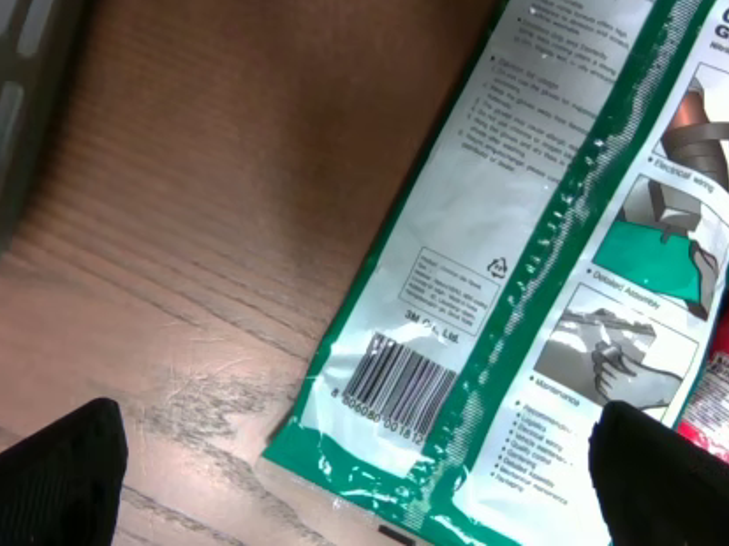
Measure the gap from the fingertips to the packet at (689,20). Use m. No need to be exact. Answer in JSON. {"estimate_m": 0.21}
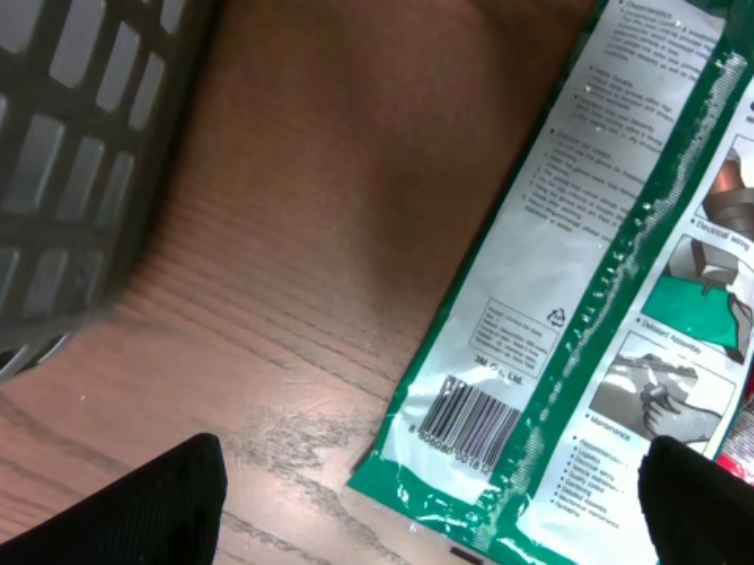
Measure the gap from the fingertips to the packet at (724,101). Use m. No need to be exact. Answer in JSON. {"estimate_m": 0.21}
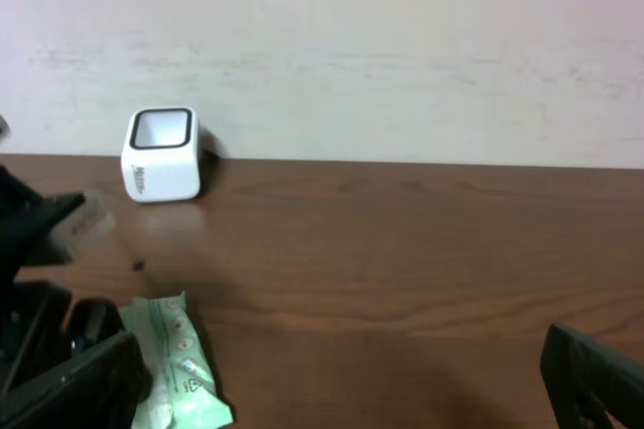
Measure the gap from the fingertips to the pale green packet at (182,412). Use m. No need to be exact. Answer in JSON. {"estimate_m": 0.19}
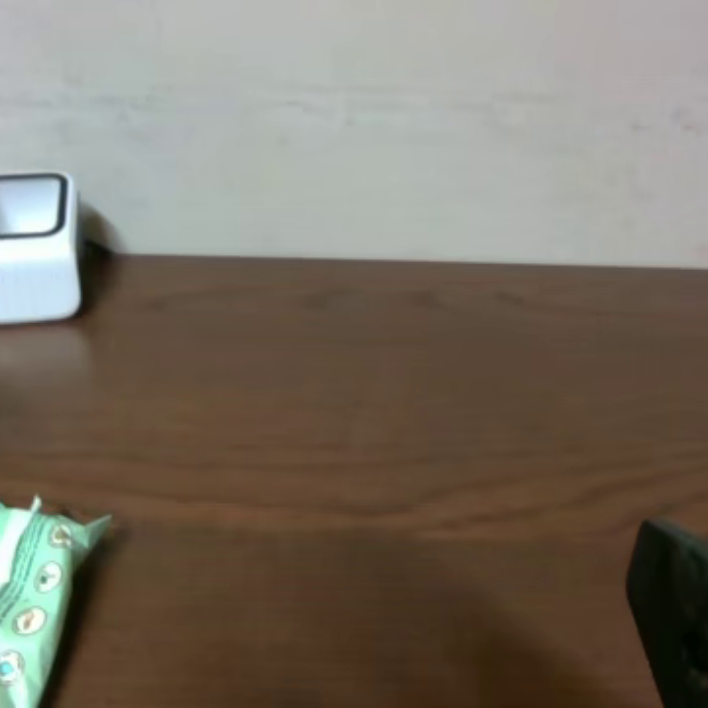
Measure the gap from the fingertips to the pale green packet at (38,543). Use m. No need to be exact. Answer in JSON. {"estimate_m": 0.20}
